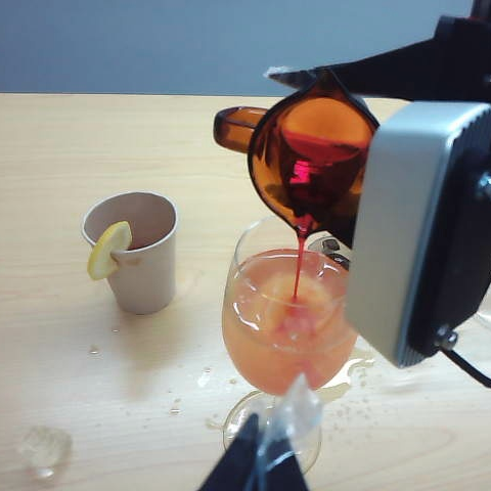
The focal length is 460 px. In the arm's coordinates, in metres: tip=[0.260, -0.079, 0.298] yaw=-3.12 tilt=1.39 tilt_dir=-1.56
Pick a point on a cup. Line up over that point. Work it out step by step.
Cup: at (141, 283)
Going straight down, the gripper lands: below the image
Error right in the image ≈ -0.123 m
Error up in the image ≈ 0.235 m
Image right, in the arm's axes = (cos(yaw), sin(yaw)) = (cos(-3.12), sin(-3.12)) = (-1.000, -0.022)
Image up, in the arm's axes = (-sin(yaw), cos(yaw)) = (0.022, -1.000)
Move = error right * image right + error up * image up = -0.123 * (-1.000, -0.022) + 0.235 * (0.022, -1.000) = (0.128, -0.232) m
Target = tip + move = (0.260, -0.079) + (0.128, -0.232) = (0.388, -0.311) m
Distance to move = sqrt(0.128^2 + (-0.232)^2) = 0.265 m
Lined up before the move (within 0.02 m)? 0.265 >= 0.02, so no
